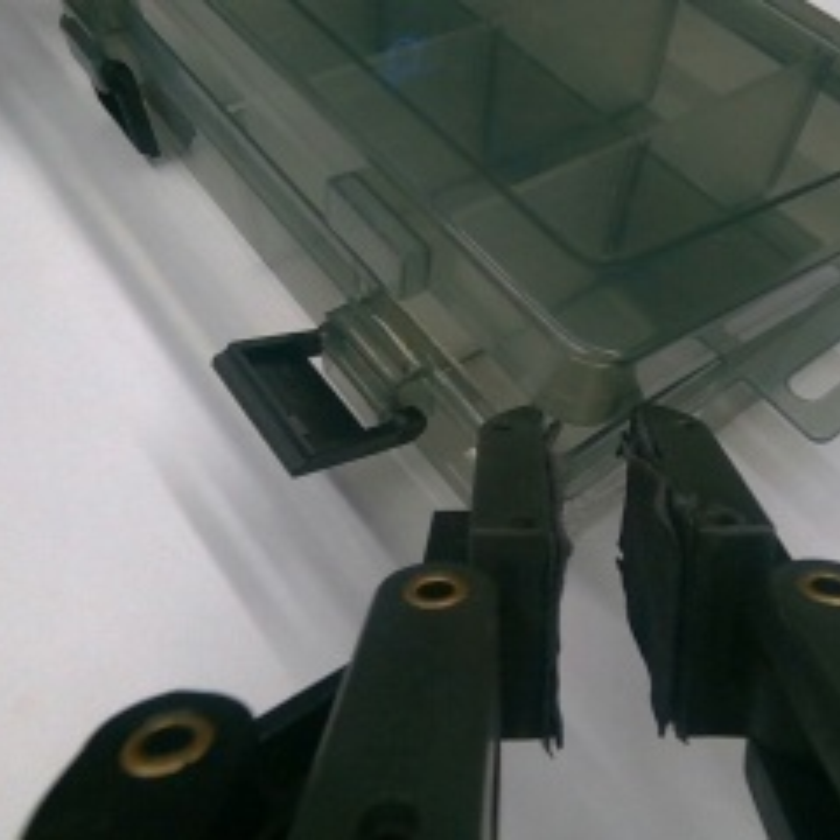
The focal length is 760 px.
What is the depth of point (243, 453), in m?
0.151
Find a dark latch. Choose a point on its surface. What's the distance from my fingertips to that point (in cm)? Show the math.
Where the fingertips would meet: at (583, 464), depth: about 11.2 cm
Dark latch: at (313, 411), depth: about 12.4 cm
Forward = object depth - fingertip depth = 12.4 - 11.2 = 1.2 cm
Right of the fingertips: about -4.3 cm
Down from the fingertips: about -0.8 cm
Straight-line distance = sqrt(forward^2 + right^2 + down^2) = sqrt(1.2^2 + (-4.3)^2 + (-0.8)^2) = 4.5 cm
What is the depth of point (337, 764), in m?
0.050
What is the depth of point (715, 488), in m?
0.082
